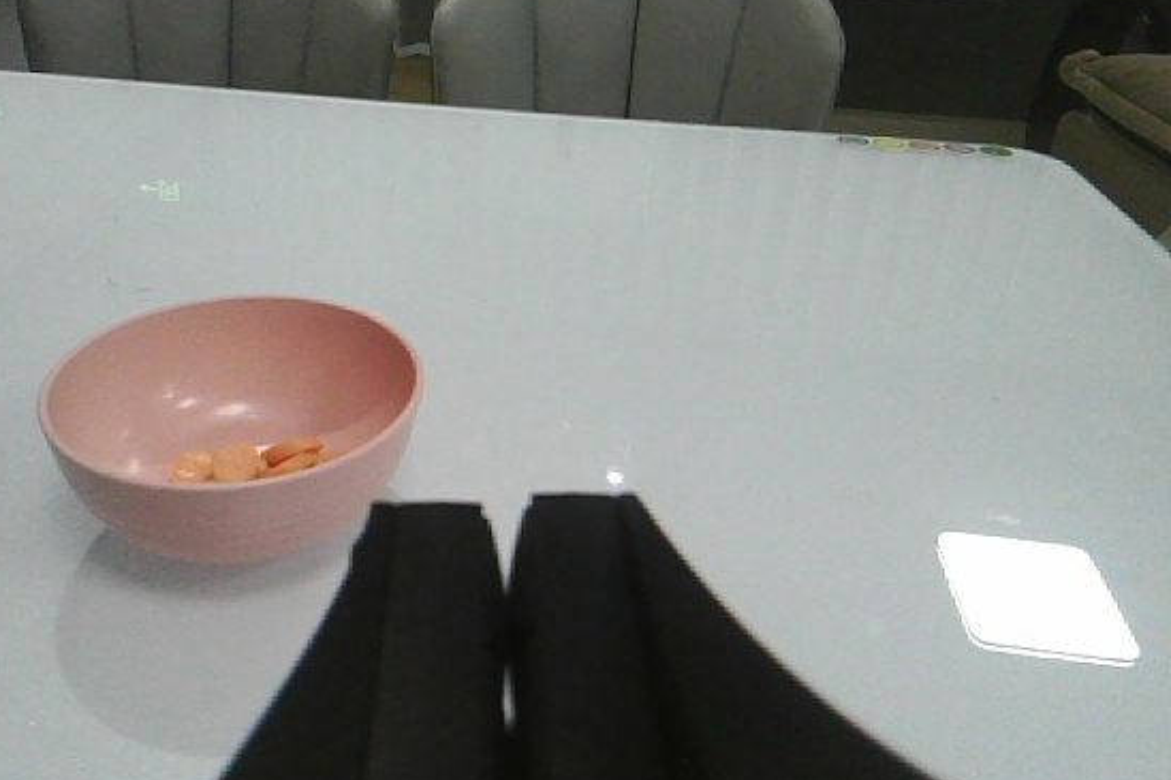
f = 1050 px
Quick check: the bowl near x=238, y=368 wider than 6.9 centimetres? yes
